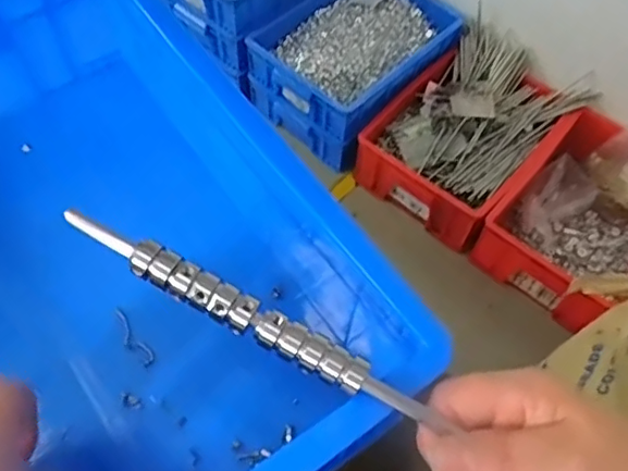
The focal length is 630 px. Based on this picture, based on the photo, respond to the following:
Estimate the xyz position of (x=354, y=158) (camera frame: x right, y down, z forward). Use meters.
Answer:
(0.091, -0.176, 1.440)

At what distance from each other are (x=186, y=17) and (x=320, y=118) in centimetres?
41.2

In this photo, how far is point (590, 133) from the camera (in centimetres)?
142.0

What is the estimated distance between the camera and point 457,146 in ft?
4.436

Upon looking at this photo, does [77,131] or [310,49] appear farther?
[310,49]

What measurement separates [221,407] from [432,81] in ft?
4.167

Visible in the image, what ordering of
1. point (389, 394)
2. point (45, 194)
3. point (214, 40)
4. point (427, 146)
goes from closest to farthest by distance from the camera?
point (389, 394), point (45, 194), point (427, 146), point (214, 40)

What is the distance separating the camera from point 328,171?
4.846ft

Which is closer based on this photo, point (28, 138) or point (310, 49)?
point (28, 138)

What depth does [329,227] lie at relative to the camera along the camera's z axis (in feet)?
1.136

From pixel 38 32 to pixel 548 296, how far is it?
1.100 metres

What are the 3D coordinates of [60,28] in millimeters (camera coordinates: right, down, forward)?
(-199, -163, 490)

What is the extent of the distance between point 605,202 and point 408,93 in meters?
0.501

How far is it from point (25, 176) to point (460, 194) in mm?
985

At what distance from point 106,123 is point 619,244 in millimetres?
1199

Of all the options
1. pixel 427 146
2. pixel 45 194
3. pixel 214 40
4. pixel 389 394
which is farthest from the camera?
pixel 214 40

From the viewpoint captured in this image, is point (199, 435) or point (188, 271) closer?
point (188, 271)

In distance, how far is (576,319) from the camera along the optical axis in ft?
4.196

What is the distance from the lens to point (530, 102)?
4.779ft

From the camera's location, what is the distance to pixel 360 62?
1.454m

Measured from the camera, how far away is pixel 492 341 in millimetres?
1483

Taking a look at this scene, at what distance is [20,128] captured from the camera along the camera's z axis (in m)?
0.505

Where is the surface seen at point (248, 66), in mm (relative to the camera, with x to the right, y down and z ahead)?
(-155, -399, 1492)
